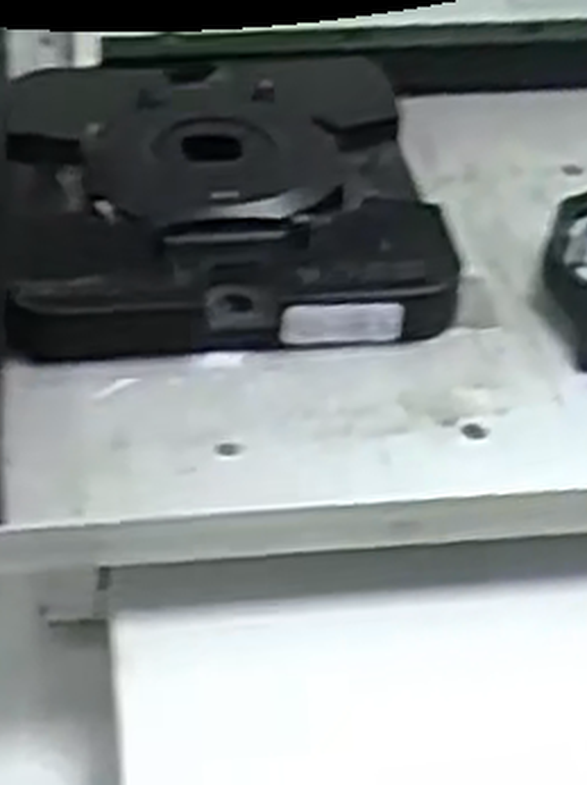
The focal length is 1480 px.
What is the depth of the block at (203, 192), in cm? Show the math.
Edge pixels: (7, 246), (445, 223)
Real size ≈ 8.5 cm
Size in the image = √((445 − 7)² + (246 − 223)²) = 439 px
Distance = focal length × real size / size in the image = 1480 × 8.5 / 439 = 28.7 cm
